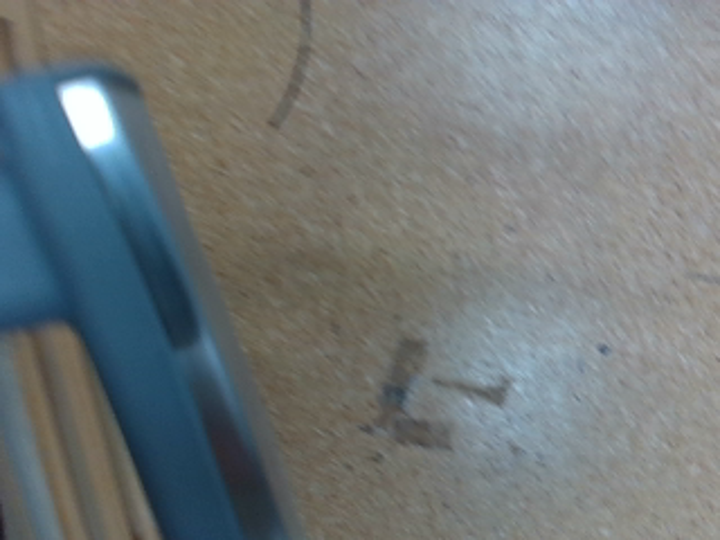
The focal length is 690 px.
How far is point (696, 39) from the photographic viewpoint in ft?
0.79

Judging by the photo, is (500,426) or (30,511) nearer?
(30,511)

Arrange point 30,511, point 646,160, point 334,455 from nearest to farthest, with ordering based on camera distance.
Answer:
point 30,511 → point 646,160 → point 334,455

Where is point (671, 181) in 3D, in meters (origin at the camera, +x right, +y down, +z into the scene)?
(0.108, -0.032, 0.250)

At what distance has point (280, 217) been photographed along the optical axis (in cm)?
26.8

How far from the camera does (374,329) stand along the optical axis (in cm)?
27.1

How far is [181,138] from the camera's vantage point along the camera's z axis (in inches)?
10.53

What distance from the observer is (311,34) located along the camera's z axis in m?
0.26

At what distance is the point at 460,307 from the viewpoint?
0.27m

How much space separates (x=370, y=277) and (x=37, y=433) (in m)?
0.13

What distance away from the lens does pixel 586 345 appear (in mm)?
263

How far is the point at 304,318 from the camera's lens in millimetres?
273

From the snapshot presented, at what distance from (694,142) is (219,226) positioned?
179 mm

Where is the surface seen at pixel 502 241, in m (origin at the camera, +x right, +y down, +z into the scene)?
(0.050, -0.010, 0.260)

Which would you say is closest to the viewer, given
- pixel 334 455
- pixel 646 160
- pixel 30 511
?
pixel 30 511

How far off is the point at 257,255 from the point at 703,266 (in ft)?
0.55

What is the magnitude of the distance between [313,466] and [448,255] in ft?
0.34

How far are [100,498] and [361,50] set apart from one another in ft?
0.62

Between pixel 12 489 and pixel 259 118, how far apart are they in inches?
5.95

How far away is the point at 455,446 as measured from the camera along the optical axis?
0.905 feet

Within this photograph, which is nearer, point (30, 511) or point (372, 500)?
point (30, 511)

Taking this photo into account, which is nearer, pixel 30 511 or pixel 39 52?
pixel 30 511

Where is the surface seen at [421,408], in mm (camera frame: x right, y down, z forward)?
(20, 56, 275)
